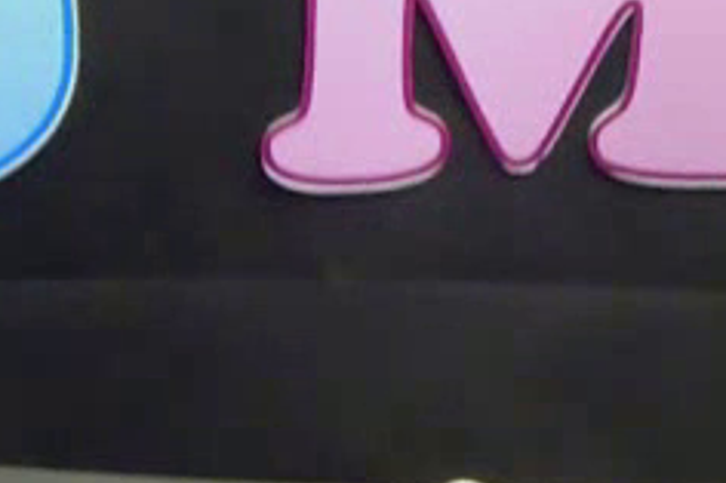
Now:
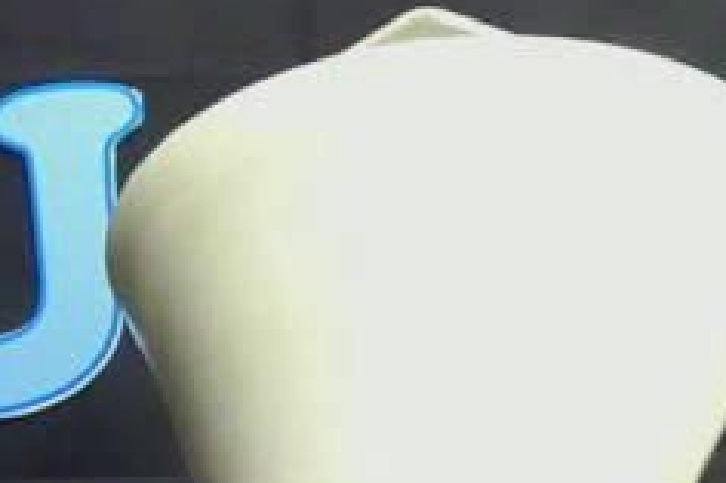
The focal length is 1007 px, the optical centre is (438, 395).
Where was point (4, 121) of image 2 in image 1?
out of view
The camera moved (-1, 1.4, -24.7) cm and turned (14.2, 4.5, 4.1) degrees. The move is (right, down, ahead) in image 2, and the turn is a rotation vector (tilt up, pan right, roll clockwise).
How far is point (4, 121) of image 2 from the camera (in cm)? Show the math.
Match in image 1: out of view, so can't triangulate
Estimated depth: about 76.0 cm
